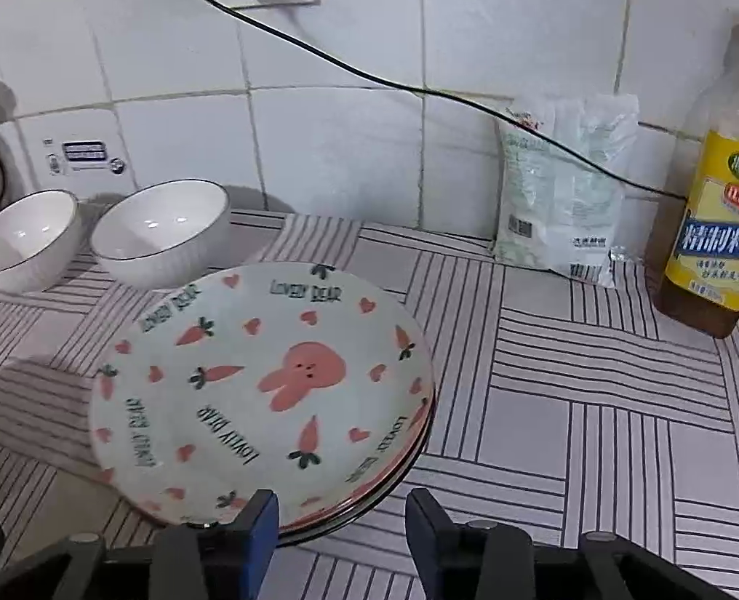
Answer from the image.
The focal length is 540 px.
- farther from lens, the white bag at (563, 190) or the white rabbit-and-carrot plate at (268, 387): white bag
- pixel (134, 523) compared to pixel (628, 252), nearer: pixel (134, 523)
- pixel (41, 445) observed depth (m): 0.31
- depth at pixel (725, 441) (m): 0.30
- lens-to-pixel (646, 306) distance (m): 0.40
